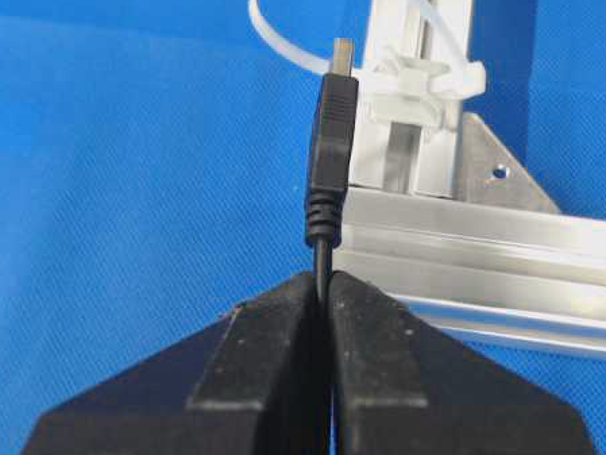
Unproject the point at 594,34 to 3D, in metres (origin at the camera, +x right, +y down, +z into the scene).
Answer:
(0.095, -0.063, 0.287)

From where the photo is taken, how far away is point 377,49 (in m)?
0.253

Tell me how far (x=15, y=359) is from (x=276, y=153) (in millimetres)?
98

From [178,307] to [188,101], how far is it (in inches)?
2.72

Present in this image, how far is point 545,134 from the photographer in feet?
0.894

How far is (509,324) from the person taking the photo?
22.8 centimetres

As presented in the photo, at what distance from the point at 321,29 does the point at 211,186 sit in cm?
6.7

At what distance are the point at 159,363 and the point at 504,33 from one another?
222mm

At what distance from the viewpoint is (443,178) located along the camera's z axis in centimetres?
23.5

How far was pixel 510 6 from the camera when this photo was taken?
0.293 metres

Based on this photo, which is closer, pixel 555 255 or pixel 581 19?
pixel 555 255

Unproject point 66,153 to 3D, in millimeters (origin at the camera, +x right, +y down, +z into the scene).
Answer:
(-73, -23, 275)

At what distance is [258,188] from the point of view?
269 millimetres

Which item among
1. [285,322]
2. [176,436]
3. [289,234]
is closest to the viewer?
[176,436]

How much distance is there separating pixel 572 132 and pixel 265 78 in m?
0.099

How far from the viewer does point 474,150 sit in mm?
243

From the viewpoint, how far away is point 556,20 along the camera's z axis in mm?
290

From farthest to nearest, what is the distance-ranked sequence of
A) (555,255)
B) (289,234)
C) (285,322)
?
(289,234), (555,255), (285,322)

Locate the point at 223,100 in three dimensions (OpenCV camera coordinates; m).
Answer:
(-0.025, -0.040, 0.282)

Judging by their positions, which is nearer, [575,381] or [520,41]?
[575,381]

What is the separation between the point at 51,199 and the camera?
0.883 ft
